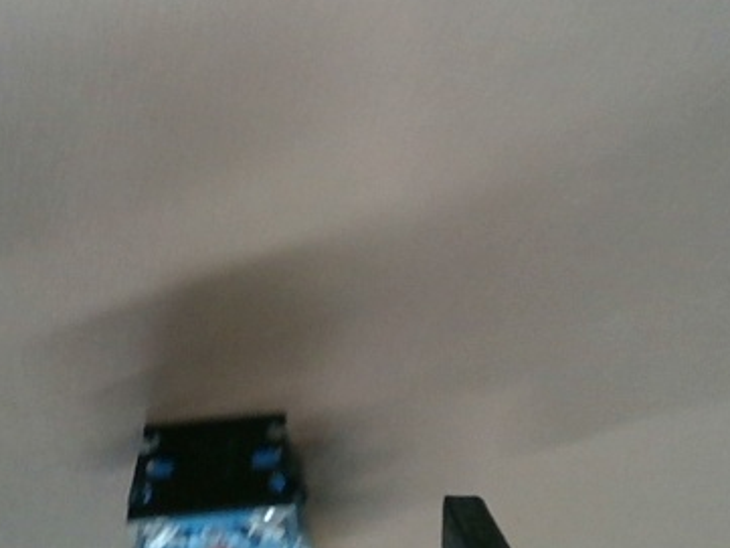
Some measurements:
Operator: I need the actual distance from the spot at pixel (x=191, y=158) to the spot at pixel (x=682, y=326), not the on-screen one. Measure in cm.
Robot: 11.0
Operator: Depth of the spot at pixel (x=300, y=460) from the viewer in cm?
Robot: 17.8
Operator: Determine whether the spot at pixel (x=496, y=164) is positioned at a distance of less than 30 centimeters from the camera.
Robot: Yes
Operator: Is the spot at pixel (x=191, y=158) nearer to the camera than the spot at pixel (x=682, y=326), or the other way round?
Robot: spot at pixel (x=191, y=158)
Operator: What's the z-distance of the spot at pixel (x=31, y=486) from the camera in cm?
Robot: 17.2
Operator: What distance is the spot at pixel (x=23, y=348) from the camera at in cm?
Robot: 15.5
Operator: What's the range from the camera to the spot at pixel (x=415, y=57) in cm?
Robot: 13.9
Operator: How far do you reckon the spot at pixel (x=496, y=164) is from the spot at pixel (x=23, y=348) in cm?
Robot: 10.1
